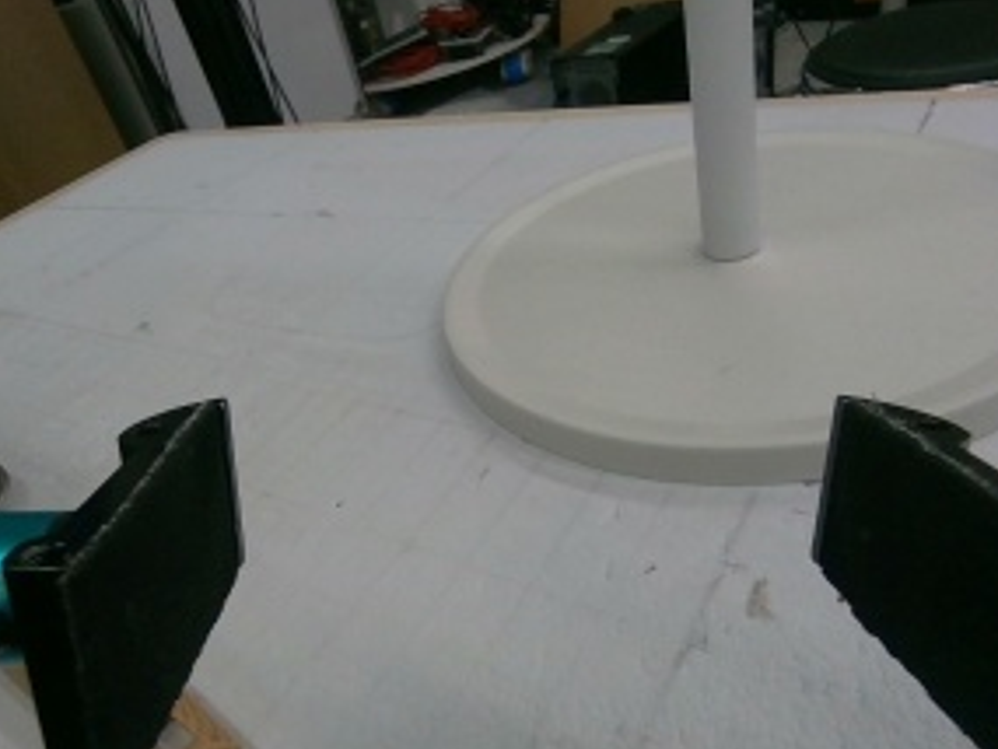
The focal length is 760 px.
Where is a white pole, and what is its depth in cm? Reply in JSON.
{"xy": [723, 159], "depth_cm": 24.1}
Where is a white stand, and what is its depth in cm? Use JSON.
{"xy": [663, 358], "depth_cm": 22.6}
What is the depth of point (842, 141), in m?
0.307
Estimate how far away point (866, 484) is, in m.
0.090
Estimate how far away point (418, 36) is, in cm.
264.4
